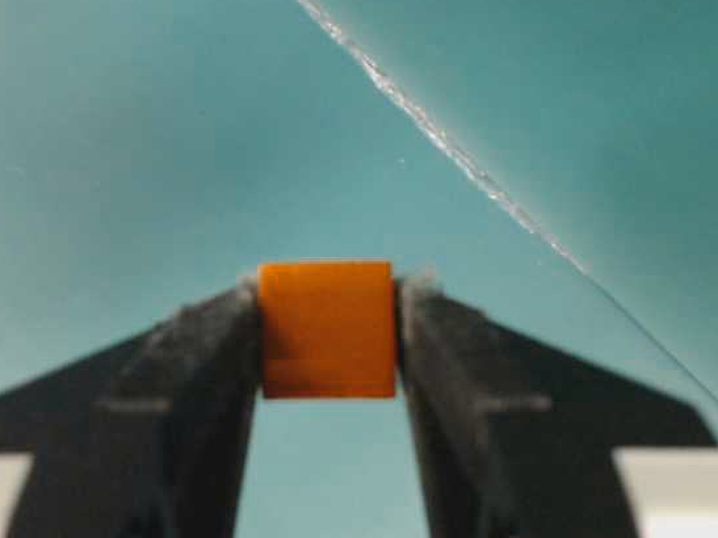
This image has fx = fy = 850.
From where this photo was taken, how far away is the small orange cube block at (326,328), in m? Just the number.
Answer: 0.138
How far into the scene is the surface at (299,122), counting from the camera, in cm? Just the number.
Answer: 31.2
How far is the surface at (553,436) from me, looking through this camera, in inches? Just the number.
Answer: 3.3
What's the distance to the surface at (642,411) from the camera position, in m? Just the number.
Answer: 0.088
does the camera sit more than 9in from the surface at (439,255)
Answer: yes
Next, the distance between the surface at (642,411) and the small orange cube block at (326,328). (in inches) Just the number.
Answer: 2.4
